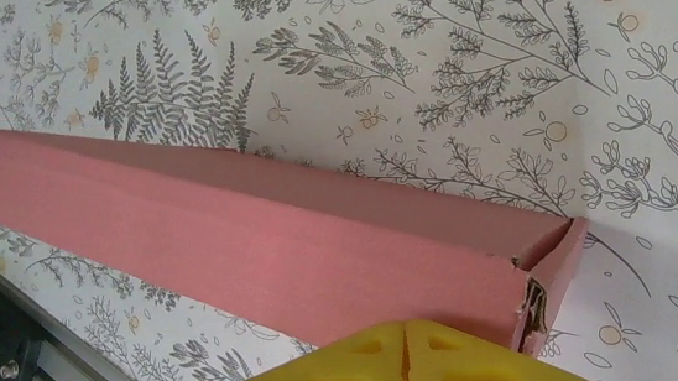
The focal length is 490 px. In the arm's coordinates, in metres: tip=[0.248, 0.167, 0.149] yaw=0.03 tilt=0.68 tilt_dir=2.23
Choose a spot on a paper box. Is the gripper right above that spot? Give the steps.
Paper box: pixel (248, 228)
Spot straight below the gripper: (534, 261)
Offset right in the picture: about -0.045 m
Offset up in the picture: about 0.021 m
Picture right, in the arm's axes = (cos(yaw), sin(yaw)) = (cos(0.03), sin(0.03)) = (1.000, 0.030)
Picture up, in the arm's axes = (-sin(yaw), cos(yaw)) = (-0.030, 1.000)
Move = offset right * picture right + offset up * picture up = -0.045 * (1.000, 0.030) + 0.021 * (-0.030, 1.000) = (-0.046, 0.020) m
New position = tip + move = (0.248, 0.167) + (-0.046, 0.020) = (0.202, 0.187) m
Length of the move = sqrt((-0.046)^2 + 0.020^2) = 0.050 m
Lined up (within 0.02 m)? 0.050 >= 0.02, so no
